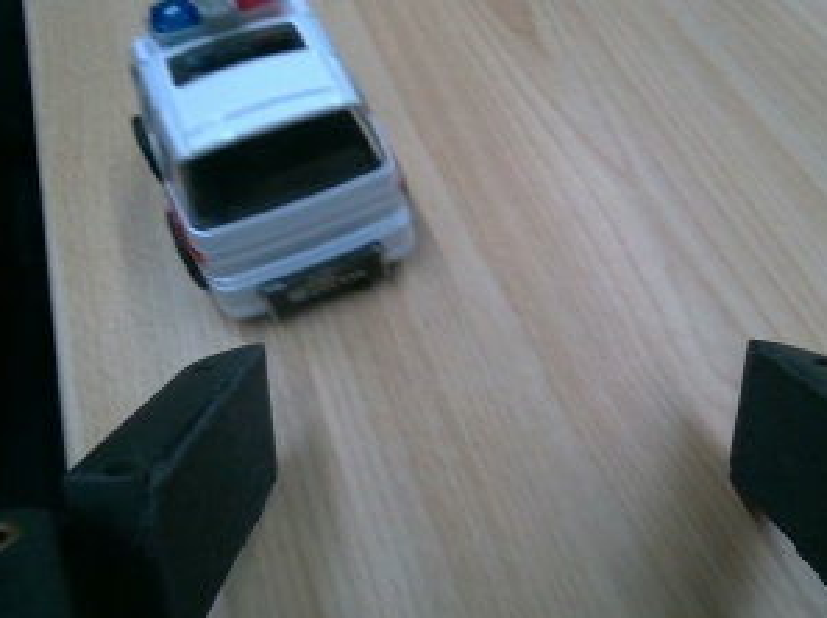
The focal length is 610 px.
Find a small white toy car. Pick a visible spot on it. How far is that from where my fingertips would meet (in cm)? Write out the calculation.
Where the fingertips would meet: pixel (500, 369), depth ≈ 11.2 cm
Small white toy car: pixel (263, 143), depth ≈ 9.7 cm
Ahead = object depth - fingertip depth = 9.7 - 11.2 = -1.5 cm
Right of the fingertips ≈ -3.9 cm
Down from the fingertips ≈ -3.7 cm
Total distance = sqrt(ahead^2 + right^2 + down^2) = sqrt((-1.5)^2 + (-3.9)^2 + (-3.7)^2) = 5.6 cm
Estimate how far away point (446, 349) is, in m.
0.12
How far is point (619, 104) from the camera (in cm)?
14.7
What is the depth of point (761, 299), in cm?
12.0
